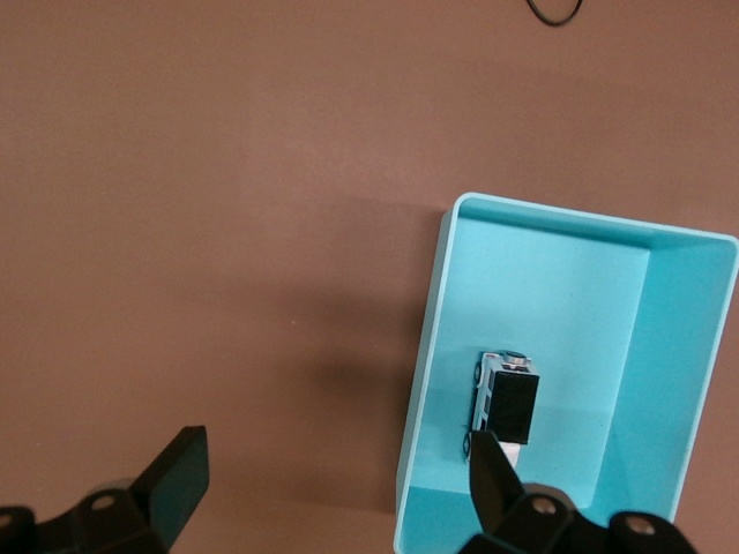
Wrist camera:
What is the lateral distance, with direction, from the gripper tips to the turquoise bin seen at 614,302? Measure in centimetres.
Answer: Something like 27.0 centimetres to the right.
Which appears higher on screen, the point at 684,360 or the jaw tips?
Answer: The point at 684,360 is higher in the camera image.
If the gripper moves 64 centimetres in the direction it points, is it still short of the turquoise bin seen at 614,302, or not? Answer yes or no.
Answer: no
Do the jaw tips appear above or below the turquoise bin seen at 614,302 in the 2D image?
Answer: In the 2D image, the jaw tips are below the turquoise bin seen at 614,302.
